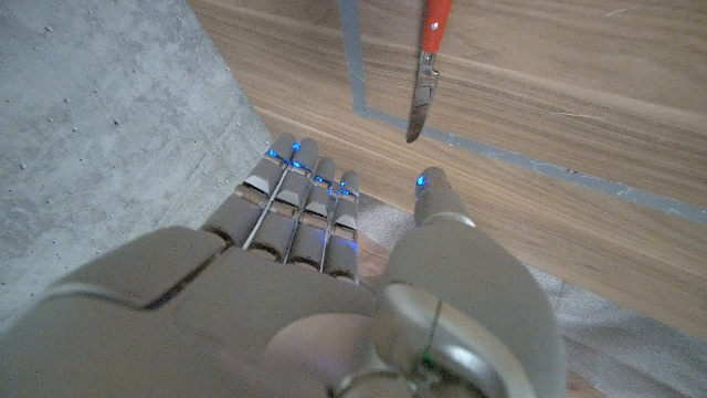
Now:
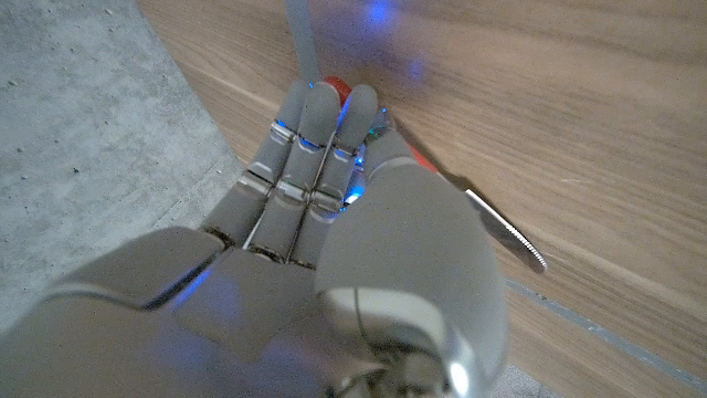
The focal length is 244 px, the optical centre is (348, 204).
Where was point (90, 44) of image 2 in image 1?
out of view
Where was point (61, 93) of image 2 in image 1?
[91, 39]
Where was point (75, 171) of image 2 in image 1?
[115, 123]
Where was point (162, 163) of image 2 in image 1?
[188, 114]
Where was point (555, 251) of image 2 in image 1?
[591, 109]
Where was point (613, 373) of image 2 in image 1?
[637, 238]
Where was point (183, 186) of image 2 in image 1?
[209, 139]
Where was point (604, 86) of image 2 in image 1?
out of view
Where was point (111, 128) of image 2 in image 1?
[139, 77]
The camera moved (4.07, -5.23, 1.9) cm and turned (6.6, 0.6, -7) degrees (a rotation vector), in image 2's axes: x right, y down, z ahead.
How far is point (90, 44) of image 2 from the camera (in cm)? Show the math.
In image 1: out of view, so can't triangulate
Depth by eye ≈ 24.1 cm
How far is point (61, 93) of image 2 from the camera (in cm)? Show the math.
In image 1: (91, 39)
Lens distortion: small, but non-square pixels can throw off triangulation
Depth by eye ≈ 23.9 cm
